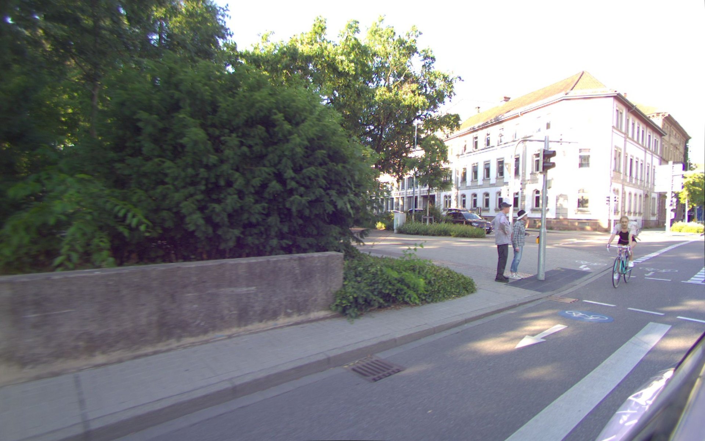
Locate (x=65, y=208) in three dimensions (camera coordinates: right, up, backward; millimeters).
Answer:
(-3003, 76, -3875)

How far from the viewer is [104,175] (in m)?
4.81

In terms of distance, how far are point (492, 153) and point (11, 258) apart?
46.6 m

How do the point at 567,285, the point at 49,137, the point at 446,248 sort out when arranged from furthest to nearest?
1. the point at 446,248
2. the point at 567,285
3. the point at 49,137

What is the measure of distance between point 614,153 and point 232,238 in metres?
38.6

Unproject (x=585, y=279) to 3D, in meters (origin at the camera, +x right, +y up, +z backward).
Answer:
(5.84, -1.50, -8.98)

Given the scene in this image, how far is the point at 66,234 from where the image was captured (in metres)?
4.35

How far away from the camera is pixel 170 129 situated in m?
4.90

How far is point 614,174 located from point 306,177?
37367 millimetres

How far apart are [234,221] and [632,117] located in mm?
45712

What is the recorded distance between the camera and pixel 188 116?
15.1ft

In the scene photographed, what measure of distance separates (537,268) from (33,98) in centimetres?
1129

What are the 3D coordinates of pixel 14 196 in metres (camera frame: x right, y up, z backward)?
(-4.30, 0.25, -4.71)

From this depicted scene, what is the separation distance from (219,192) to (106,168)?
1.50 metres

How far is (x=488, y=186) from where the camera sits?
153 ft

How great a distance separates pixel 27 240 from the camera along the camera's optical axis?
4613mm

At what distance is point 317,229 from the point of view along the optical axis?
19.1ft

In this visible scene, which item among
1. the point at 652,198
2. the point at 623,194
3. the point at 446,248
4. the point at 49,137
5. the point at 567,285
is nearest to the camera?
the point at 49,137

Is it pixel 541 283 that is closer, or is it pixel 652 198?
pixel 541 283

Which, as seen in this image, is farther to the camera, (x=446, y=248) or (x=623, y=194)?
(x=623, y=194)

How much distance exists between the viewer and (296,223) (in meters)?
5.95

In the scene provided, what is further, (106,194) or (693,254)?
(693,254)

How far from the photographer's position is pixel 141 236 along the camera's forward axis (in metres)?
4.83
